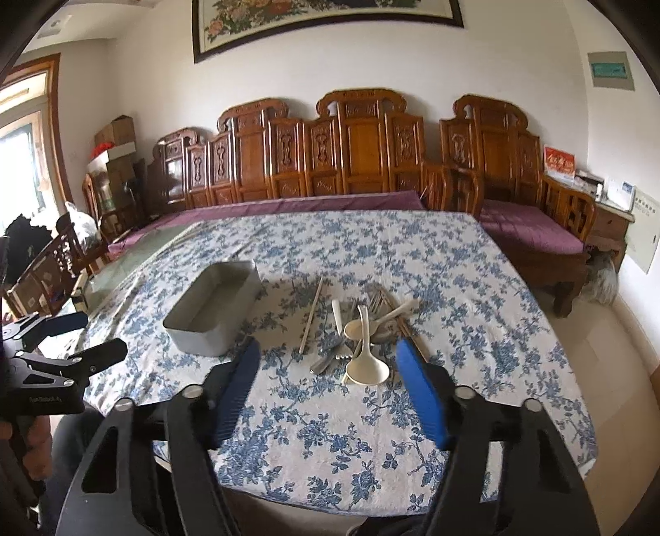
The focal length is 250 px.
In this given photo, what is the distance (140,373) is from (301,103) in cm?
155.5

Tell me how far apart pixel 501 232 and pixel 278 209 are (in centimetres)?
106.3

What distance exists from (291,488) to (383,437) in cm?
11.6

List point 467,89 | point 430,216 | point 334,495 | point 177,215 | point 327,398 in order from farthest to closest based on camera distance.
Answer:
point 177,215, point 467,89, point 430,216, point 327,398, point 334,495

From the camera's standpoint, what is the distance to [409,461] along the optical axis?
0.21 m

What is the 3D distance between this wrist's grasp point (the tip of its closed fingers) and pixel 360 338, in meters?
0.22

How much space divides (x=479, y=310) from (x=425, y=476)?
11.56 inches

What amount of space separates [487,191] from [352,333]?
136.4 centimetres

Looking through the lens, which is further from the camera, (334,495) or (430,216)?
(430,216)

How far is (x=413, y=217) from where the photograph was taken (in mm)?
747

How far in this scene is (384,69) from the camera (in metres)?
1.07

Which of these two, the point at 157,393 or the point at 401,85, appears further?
the point at 401,85

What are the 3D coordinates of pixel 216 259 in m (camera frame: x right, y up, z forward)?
(-0.300, 0.050, 0.632)

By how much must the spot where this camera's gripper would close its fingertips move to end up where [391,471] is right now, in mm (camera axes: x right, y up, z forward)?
(64, -163, 71)

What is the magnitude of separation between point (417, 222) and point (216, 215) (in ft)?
3.79

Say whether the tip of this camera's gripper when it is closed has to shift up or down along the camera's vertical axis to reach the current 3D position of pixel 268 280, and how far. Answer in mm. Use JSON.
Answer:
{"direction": "up", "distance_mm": 33}

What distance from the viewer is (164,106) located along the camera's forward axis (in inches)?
52.47

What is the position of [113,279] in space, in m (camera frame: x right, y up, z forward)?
(-0.720, -0.005, 0.625)

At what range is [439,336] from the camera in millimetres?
350

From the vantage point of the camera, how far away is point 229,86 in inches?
49.01

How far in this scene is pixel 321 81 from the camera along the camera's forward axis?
3.860ft

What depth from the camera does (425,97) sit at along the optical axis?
1114 millimetres

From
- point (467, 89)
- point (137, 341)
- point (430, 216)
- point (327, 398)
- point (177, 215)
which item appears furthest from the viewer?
point (177, 215)

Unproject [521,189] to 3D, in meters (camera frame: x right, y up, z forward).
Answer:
(1.151, 0.529, 1.128)

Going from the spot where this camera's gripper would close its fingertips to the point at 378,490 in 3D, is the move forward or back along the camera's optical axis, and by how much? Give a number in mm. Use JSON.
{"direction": "forward", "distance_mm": 55}

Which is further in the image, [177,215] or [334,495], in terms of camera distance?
[177,215]

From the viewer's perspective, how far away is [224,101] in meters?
1.30
